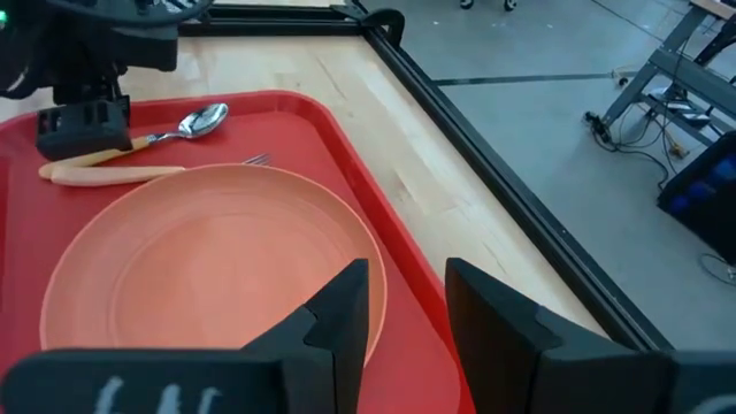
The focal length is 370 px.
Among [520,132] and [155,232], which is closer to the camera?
[155,232]

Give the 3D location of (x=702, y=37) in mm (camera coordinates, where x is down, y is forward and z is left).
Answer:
(-1014, 2175, -1967)

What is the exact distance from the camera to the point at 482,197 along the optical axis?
18.22 inches

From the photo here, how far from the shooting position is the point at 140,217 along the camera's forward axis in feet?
1.030

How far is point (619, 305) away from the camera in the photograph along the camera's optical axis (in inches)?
14.94

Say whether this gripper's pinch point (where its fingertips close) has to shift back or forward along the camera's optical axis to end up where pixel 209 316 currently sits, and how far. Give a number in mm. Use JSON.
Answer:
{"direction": "forward", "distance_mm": 181}

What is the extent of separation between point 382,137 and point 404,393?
0.317 m

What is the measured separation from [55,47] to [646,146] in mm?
3082

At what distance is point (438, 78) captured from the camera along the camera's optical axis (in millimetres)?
2432

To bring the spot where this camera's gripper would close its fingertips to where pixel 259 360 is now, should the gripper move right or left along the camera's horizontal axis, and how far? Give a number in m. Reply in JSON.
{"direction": "left", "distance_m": 0.021}

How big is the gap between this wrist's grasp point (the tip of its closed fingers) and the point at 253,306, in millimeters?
230

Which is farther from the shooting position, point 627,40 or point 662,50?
point 627,40

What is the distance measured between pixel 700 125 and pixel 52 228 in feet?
9.551

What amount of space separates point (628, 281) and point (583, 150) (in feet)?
3.125

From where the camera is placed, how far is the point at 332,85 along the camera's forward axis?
21.74 inches

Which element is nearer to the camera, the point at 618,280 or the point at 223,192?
the point at 223,192

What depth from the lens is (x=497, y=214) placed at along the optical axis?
448 millimetres

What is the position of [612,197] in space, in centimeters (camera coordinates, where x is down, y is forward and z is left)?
(-6.4, 204.9, -135.2)

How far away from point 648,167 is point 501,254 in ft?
8.330

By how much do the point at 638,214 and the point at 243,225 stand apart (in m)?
2.291

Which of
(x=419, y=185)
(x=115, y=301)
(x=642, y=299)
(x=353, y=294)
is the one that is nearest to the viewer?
(x=353, y=294)

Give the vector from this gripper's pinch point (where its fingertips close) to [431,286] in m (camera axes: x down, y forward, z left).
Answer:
(0.053, 0.229, -0.046)

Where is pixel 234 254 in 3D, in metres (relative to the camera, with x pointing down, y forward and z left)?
(0.041, 0.329, 0.121)

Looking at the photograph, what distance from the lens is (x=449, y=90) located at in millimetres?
2381

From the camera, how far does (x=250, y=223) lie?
0.352m

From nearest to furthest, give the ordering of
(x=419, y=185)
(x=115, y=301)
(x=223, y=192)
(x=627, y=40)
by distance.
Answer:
(x=115, y=301) < (x=223, y=192) < (x=419, y=185) < (x=627, y=40)

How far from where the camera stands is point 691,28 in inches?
80.30
